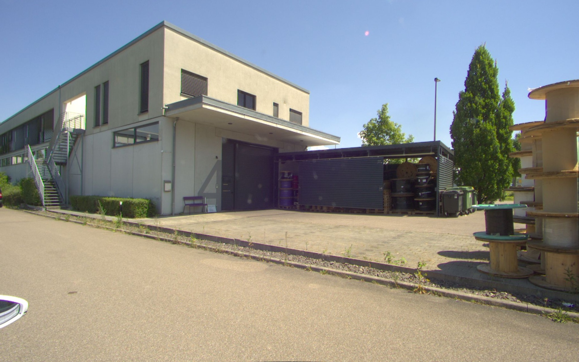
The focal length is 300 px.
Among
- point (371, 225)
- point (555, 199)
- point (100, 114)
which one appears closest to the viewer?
point (555, 199)

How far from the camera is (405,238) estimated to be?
8628 millimetres

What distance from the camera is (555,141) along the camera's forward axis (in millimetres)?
4309

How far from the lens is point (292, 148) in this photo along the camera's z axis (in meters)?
22.7

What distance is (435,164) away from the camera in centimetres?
1578

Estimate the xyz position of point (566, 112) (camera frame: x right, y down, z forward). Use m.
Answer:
(3.94, -1.01, 4.22)

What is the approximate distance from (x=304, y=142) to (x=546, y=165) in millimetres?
17660

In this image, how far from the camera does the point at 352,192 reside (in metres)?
17.0

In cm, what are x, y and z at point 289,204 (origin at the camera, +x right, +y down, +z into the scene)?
(-5, 123, 2075)

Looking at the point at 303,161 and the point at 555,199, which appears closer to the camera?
the point at 555,199

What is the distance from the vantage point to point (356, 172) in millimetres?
16872

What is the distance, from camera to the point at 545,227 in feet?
16.3

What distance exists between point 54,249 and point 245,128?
1104cm

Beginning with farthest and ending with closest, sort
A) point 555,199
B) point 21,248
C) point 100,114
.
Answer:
1. point 100,114
2. point 21,248
3. point 555,199

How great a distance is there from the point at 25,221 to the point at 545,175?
19.1 m

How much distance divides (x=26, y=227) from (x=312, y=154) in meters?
14.8

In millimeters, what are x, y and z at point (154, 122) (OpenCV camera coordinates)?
(-6920, -3163, 15119)

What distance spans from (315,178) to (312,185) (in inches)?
20.8

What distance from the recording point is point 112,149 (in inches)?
714

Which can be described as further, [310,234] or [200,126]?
[200,126]

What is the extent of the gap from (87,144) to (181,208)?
10804 mm

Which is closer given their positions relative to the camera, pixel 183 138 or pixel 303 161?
pixel 183 138

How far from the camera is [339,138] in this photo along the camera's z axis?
22.0 m
